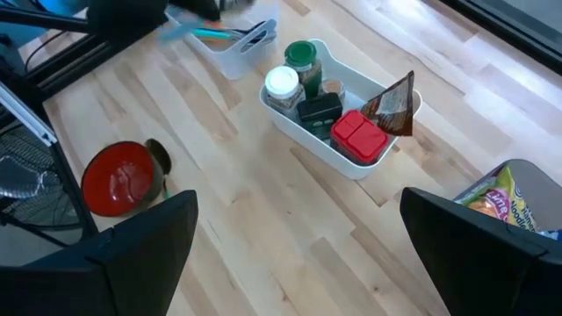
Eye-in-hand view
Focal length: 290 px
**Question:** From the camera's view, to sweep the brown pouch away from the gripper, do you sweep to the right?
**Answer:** yes

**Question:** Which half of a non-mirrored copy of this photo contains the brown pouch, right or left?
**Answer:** right

